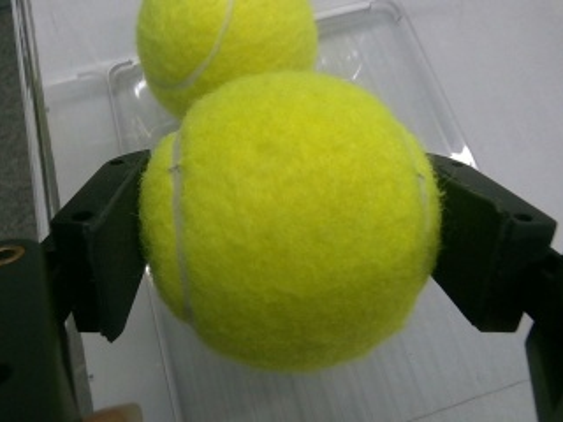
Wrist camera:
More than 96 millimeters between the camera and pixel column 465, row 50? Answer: yep
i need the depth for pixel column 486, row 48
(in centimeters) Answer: 19 centimeters
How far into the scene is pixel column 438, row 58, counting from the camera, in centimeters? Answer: 19 centimeters
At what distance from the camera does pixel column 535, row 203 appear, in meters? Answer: 0.17 meters
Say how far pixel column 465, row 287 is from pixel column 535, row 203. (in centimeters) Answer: 11 centimeters
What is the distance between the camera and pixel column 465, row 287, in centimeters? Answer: 9 centimeters
